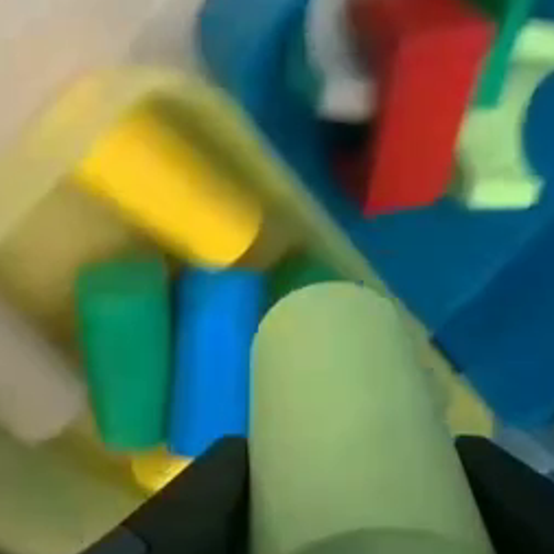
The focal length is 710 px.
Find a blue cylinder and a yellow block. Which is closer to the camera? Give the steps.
Blue cylinder: pixel (222, 296), depth: about 22.6 cm
Yellow block: pixel (143, 169), depth: about 19.6 cm
Depths: 19.6 < 22.6
Closer: yellow block
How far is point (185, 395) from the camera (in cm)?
22.8
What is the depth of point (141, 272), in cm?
22.5
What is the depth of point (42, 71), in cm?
19.9
